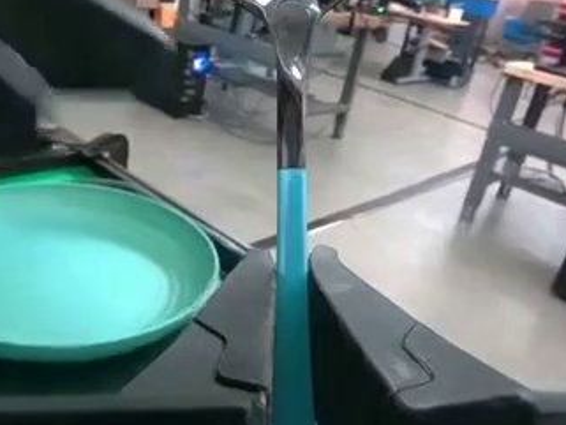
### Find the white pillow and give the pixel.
not in frame

### Locate the blue-handled spoon and estimate the distance from the camera (m).
(290, 223), 0.10 meters

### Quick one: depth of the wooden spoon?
not visible

### How far does the camera sit from point (469, 140)?
about 4.54 meters

